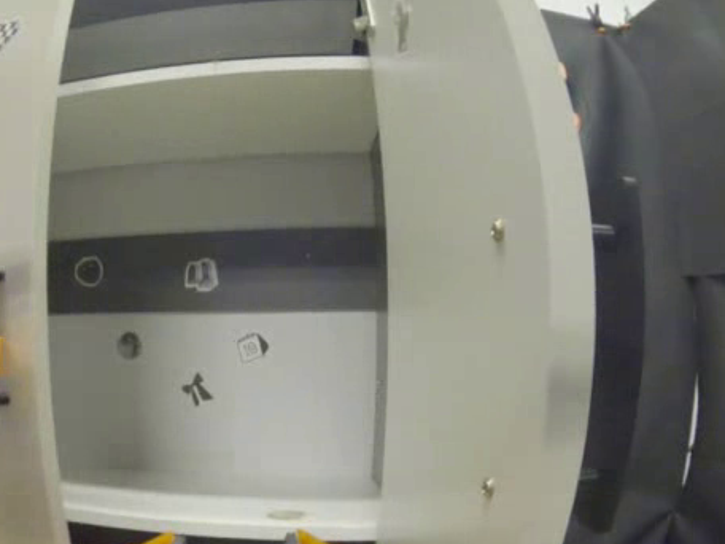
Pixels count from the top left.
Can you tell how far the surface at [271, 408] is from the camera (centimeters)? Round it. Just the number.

64

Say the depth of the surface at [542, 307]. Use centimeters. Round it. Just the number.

13

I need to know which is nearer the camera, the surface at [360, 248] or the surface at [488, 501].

surface at [488, 501]

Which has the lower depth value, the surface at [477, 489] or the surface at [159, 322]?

surface at [477, 489]

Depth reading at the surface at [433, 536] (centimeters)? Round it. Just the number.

22

